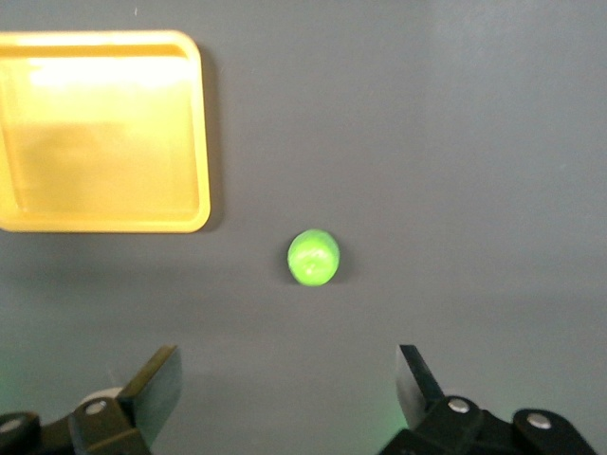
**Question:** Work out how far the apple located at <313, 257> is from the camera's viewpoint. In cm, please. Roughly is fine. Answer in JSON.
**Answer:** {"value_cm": 49}

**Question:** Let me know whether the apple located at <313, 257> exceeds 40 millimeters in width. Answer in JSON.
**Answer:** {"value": true}

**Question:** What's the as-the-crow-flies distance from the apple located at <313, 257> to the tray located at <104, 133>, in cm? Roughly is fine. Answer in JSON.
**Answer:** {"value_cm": 35}

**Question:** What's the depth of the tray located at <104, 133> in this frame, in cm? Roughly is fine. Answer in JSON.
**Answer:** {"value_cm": 53}

